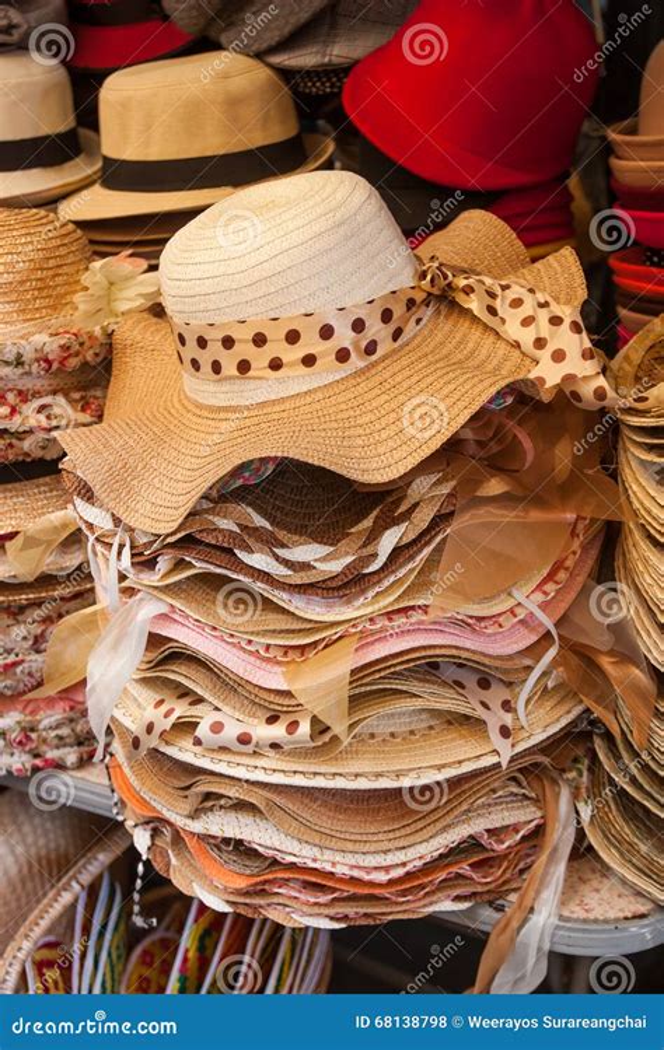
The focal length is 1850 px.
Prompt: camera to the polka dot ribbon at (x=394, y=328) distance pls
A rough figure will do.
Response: 53 in

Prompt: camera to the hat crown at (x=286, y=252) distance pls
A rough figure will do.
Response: 51 in

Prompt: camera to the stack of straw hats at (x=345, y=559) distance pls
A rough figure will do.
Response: 52 in

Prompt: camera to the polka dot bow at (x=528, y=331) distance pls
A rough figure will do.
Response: 53 in

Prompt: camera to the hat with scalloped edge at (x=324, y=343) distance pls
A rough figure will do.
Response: 52 in

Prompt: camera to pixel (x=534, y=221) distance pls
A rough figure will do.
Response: 64 in

